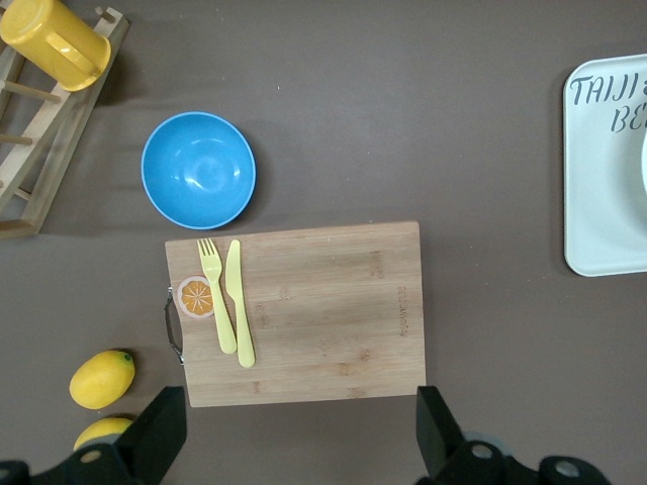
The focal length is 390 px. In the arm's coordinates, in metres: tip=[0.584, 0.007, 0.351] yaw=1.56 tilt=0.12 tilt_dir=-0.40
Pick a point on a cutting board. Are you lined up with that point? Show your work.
Cutting board: at (334, 293)
Spot straight below the gripper: (330, 243)
Gap right in the image ≈ 0.005 m
Gap up in the image ≈ -0.066 m
Image right, in the arm's axes = (cos(yaw), sin(yaw)) = (cos(1.56), sin(1.56)) = (0.011, 1.000)
Image up, in the arm's axes = (-sin(yaw), cos(yaw)) = (-1.000, 0.011)
Move = gap right · image right + gap up · image up = 0.005 · (0.011, 1.000) + (-0.066) · (-1.000, 0.011) = (0.066, 0.004) m
New position = tip + move = (0.584, 0.007) + (0.066, 0.004) = (0.650, 0.011) m
Length of the move = √(0.066² + 0.004²) = 0.066 m
Lined up (within 0.02 m)? 0.066 ≥ 0.02, so no
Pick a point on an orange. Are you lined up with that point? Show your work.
Orange: at (194, 292)
Spot straight below the gripper: (330, 243)
Gap right in the image ≈ -0.179 m
Gap up in the image ≈ -0.063 m
Image right, in the arm's axes = (cos(yaw), sin(yaw)) = (cos(1.56), sin(1.56)) = (0.011, 1.000)
Image up, in the arm's axes = (-sin(yaw), cos(yaw)) = (-1.000, 0.011)
Move = gap right · image right + gap up · image up = -0.179 · (0.011, 1.000) + (-0.063) · (-1.000, 0.011) = (0.061, -0.180) m
New position = tip + move = (0.584, 0.007) + (0.061, -0.180) = (0.645, -0.173) m
Length of the move = √(0.061² + (-0.180)²) = 0.190 m
Lined up (within 0.02 m)? 0.190 ≥ 0.02, so no
